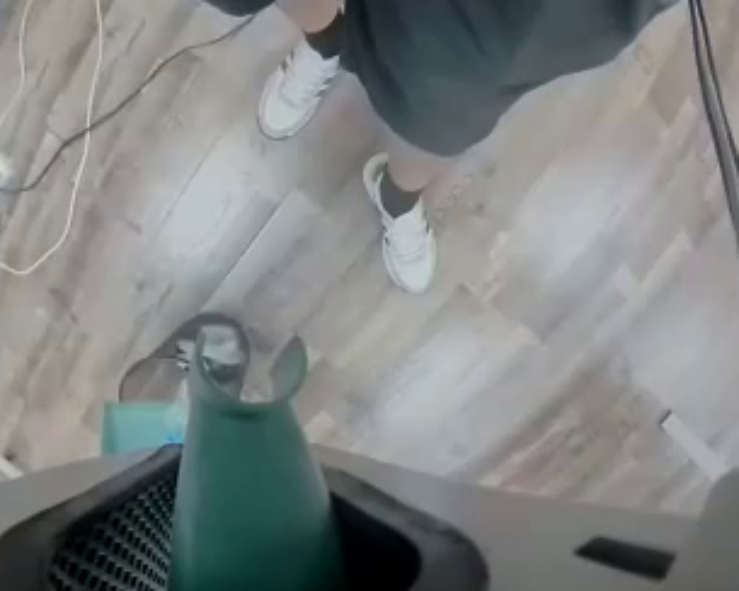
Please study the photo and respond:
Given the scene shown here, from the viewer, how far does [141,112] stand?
0.633m

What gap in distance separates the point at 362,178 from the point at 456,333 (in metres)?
0.409

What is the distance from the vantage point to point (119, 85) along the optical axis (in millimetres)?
604

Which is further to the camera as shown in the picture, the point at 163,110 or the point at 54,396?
the point at 54,396

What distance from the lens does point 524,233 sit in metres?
0.828

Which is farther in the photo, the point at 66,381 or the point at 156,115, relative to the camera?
the point at 66,381

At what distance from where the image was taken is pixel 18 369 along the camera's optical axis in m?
0.801

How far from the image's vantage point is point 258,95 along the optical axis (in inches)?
26.21

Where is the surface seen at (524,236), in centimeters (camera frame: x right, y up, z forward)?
(34.1, 12.2, 82.9)

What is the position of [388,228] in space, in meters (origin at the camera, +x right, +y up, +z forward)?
(0.041, 0.130, 0.740)

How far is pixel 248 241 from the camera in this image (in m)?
0.761

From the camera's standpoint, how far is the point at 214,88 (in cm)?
64.5

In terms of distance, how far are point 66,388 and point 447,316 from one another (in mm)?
1097

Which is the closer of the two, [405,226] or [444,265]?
[405,226]

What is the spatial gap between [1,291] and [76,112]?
61.9 centimetres

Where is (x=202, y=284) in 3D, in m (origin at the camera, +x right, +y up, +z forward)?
(-0.378, 0.022, 0.781)

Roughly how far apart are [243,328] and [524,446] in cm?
83.2

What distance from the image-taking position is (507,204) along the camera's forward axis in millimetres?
802

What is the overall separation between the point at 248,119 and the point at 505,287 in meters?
0.666

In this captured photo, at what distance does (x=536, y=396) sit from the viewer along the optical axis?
3.203ft

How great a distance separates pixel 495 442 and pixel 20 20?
1.702 metres
